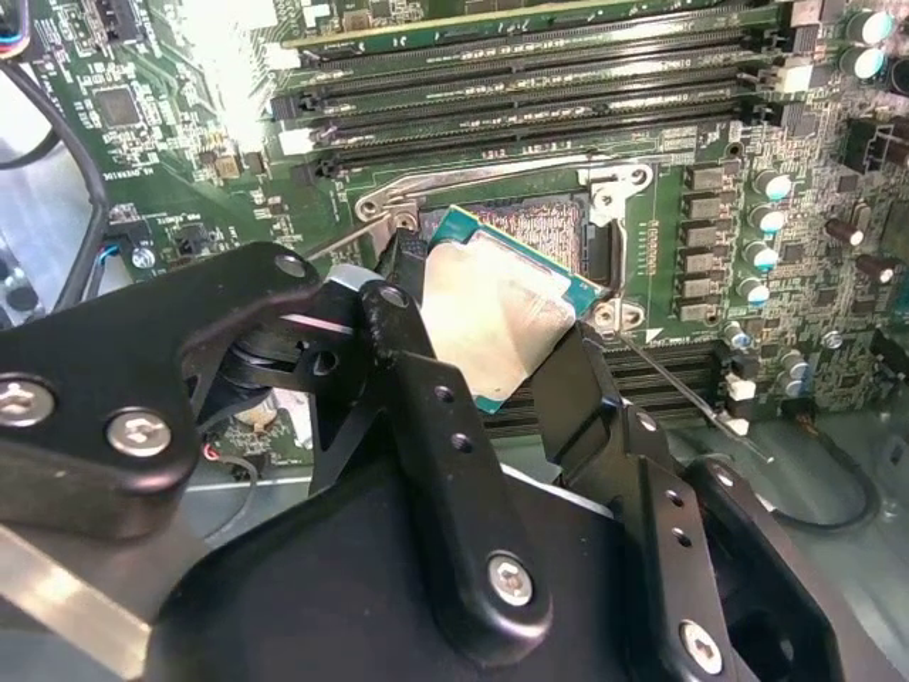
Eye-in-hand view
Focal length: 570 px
the chip at (115, 103)_width = 1.2 centimeters
